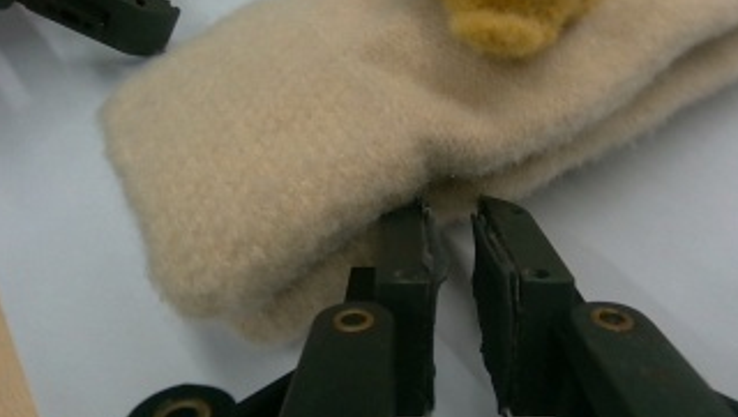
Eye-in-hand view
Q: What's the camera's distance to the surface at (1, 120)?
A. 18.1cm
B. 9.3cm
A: A
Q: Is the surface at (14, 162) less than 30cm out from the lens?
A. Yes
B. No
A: A
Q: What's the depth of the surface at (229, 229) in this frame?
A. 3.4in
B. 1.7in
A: A
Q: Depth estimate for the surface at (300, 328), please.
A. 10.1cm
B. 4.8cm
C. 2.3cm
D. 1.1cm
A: A
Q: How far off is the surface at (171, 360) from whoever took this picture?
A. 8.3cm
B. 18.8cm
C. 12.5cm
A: C
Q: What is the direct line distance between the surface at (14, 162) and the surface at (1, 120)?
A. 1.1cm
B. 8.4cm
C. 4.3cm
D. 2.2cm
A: D
